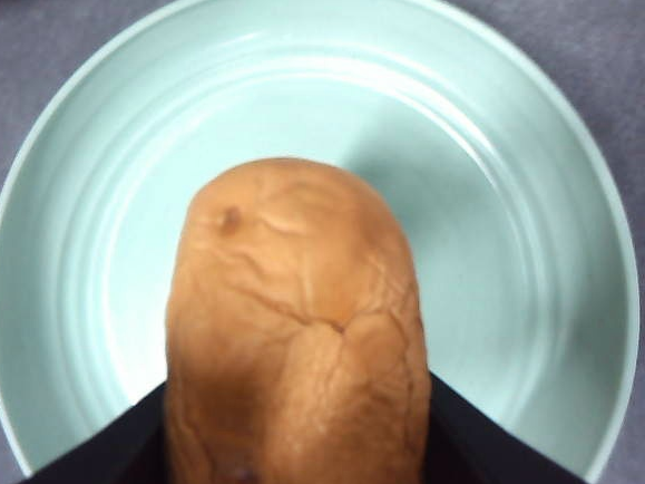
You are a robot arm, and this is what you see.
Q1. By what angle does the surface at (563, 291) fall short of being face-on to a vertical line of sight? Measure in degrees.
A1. 30

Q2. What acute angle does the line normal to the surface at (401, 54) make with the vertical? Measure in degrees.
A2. 28

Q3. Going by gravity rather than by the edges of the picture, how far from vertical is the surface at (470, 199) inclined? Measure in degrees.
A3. 85

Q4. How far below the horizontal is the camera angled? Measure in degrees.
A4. 82

